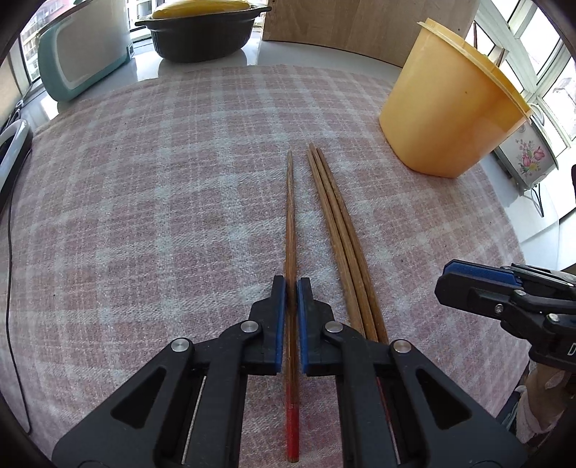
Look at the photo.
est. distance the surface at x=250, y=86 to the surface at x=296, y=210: 16 centimeters.
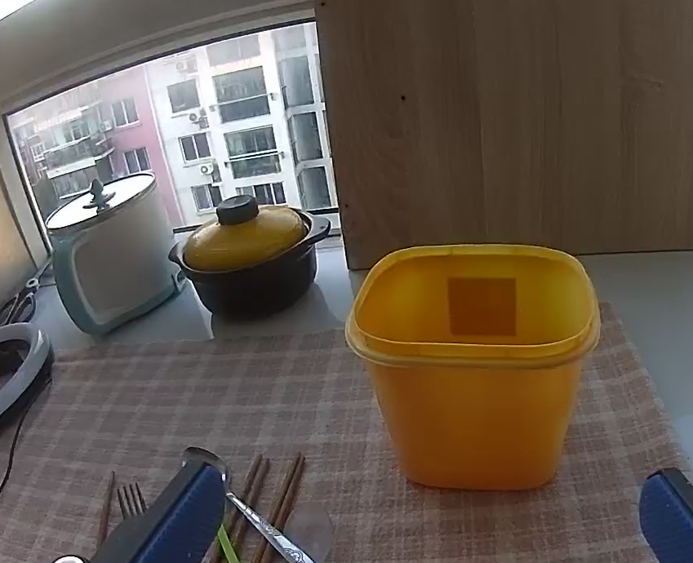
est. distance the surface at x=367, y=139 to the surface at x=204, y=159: 30 centimeters.
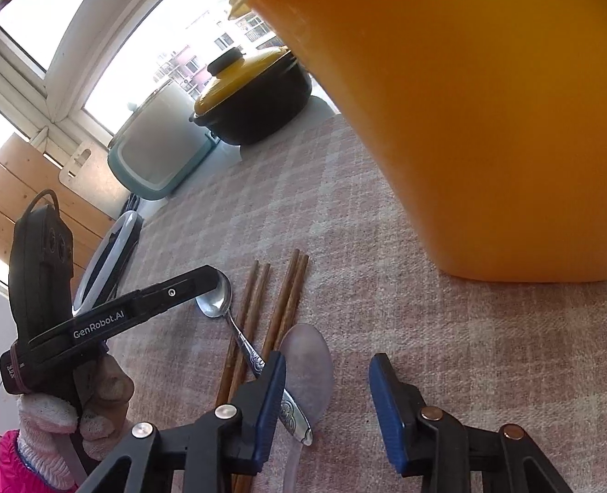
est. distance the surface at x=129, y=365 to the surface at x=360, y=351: 26 centimeters.
